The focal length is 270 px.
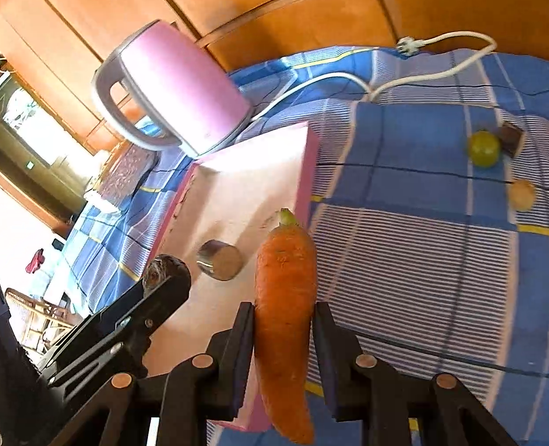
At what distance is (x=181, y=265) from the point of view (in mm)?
175

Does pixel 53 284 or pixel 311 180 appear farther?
pixel 53 284

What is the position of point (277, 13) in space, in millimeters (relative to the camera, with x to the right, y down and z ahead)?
(2, -374, 376)

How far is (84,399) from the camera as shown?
0.236 ft

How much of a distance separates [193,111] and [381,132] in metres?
0.27

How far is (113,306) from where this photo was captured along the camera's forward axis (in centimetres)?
16.3

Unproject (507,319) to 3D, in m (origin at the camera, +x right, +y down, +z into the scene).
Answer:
(0.151, 0.060, 0.117)

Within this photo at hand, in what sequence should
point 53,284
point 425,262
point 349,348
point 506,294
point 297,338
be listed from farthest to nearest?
point 53,284 > point 425,262 > point 506,294 > point 297,338 > point 349,348

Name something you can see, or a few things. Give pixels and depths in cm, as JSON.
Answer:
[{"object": "carrot", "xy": [285, 317], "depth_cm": 10.3}]

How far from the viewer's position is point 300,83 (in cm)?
43.1

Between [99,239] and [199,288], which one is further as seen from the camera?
[99,239]

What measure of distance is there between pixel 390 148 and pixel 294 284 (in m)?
0.21

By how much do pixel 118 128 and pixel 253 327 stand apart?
363 mm

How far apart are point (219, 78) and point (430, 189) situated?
34.0 centimetres

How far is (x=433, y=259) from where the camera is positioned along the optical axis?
0.17 metres

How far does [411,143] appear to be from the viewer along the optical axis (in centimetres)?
24.0

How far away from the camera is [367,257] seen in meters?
0.20

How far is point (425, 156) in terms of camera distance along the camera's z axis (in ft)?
0.74
